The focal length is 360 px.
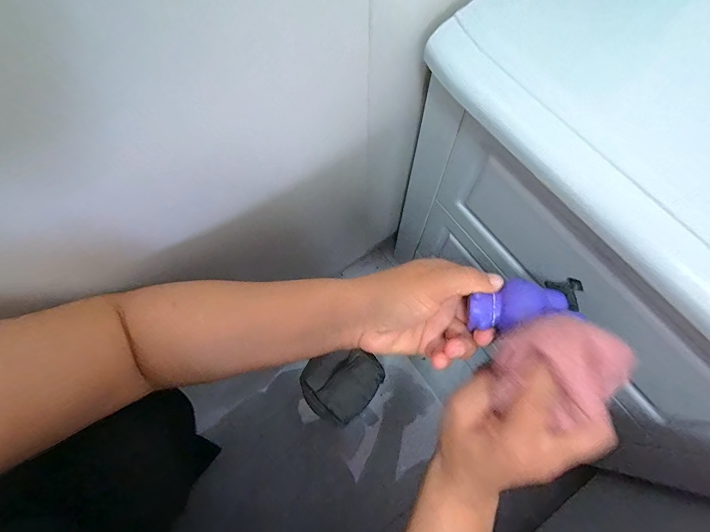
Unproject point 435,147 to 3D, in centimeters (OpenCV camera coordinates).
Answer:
(8.9, -13.0, 39.8)

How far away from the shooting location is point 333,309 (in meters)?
0.28

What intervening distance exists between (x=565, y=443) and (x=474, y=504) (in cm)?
8.9

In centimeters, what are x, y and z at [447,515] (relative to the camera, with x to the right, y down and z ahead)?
(6.9, 18.7, 27.1)

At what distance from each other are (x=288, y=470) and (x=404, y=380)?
0.887ft

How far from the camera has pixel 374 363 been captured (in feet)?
1.76

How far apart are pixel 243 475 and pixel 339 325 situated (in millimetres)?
536

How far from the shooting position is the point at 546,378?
219 millimetres

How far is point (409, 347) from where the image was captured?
293mm

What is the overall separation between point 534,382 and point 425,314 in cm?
8.0

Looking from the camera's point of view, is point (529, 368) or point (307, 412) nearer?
point (529, 368)

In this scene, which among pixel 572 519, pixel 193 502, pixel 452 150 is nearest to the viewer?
pixel 452 150

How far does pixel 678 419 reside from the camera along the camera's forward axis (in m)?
0.31

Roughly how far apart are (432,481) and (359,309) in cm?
14.4

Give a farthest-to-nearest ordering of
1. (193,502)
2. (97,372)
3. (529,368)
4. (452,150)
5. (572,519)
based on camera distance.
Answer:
(193,502) > (572,519) > (452,150) > (97,372) > (529,368)

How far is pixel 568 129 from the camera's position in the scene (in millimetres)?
337

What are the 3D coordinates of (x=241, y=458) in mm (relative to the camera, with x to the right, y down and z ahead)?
(-206, 349, 656)

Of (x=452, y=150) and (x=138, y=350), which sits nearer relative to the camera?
(x=138, y=350)

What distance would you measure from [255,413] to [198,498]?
0.523 ft

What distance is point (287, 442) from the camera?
677mm

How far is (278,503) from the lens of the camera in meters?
0.65

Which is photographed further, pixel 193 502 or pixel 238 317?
pixel 193 502

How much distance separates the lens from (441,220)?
0.49 meters
